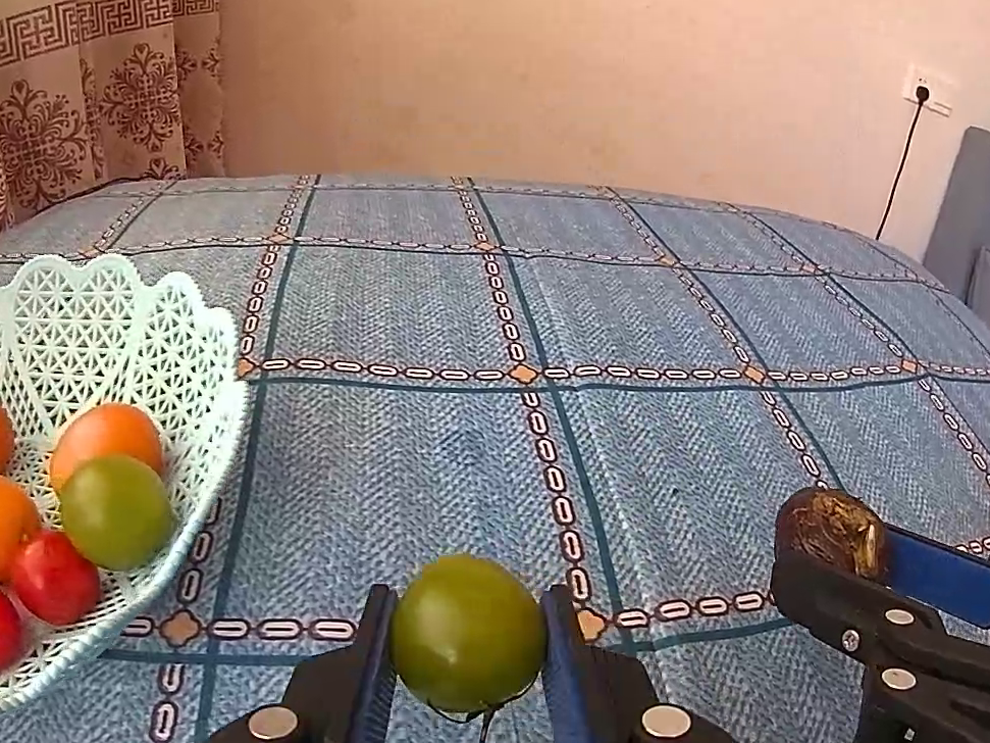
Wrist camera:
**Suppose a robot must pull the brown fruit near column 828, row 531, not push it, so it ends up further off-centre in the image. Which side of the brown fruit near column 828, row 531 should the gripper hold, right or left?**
Right

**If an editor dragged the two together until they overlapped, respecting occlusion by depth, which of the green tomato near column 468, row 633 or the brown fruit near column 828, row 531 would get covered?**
The brown fruit

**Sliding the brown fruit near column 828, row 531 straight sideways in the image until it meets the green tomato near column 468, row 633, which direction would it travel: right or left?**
Left

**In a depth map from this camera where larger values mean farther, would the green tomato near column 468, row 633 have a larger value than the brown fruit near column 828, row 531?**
No

